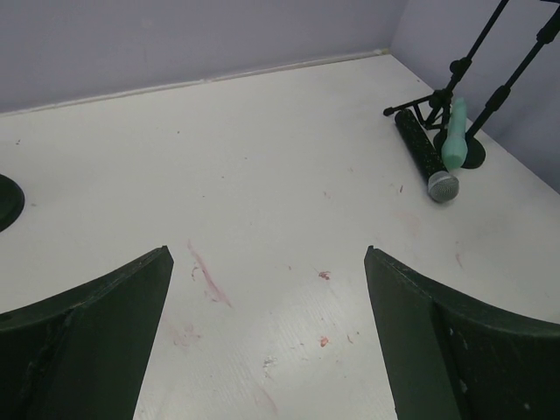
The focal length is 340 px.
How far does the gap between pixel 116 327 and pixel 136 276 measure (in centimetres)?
1.8

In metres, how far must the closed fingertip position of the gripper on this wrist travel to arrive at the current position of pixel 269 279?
0.321

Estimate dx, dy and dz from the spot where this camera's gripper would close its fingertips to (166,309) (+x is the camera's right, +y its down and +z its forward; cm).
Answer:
(-13.4, 9.7, 26.5)

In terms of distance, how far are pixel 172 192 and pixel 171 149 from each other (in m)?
0.095

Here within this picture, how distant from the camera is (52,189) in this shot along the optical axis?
48.3 centimetres

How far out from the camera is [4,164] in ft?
1.619

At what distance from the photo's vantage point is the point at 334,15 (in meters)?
0.777

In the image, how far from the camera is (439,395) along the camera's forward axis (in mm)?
81

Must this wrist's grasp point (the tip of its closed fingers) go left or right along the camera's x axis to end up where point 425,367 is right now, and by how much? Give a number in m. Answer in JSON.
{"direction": "right", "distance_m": 0.044}

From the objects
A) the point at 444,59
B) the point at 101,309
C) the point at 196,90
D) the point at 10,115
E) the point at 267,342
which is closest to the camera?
the point at 101,309

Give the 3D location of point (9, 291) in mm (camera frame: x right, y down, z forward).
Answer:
(-316, 90, 391)

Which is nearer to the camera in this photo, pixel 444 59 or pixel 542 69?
pixel 542 69

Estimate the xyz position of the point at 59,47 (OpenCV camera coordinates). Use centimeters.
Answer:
(-35.2, -26.2, 53.4)

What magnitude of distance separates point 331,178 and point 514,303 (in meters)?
0.342

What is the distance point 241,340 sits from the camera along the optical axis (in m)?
0.408

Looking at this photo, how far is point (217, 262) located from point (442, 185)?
40.0 centimetres

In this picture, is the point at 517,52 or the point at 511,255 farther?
the point at 517,52

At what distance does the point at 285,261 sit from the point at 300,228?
63 millimetres

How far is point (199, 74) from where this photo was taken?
0.703 metres

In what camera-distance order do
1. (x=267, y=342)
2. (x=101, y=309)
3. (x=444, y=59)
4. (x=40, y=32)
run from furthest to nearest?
(x=444, y=59), (x=40, y=32), (x=267, y=342), (x=101, y=309)

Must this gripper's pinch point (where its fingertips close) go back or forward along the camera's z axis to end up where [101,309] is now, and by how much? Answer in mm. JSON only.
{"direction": "back", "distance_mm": 57}

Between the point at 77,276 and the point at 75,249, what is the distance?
40 millimetres

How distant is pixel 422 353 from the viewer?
0.298 feet

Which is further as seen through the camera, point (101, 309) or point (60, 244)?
point (60, 244)

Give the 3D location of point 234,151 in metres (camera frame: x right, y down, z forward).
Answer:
(-0.082, -0.108, 0.596)

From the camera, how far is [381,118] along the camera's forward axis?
73.9cm

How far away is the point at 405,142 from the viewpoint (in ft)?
2.292
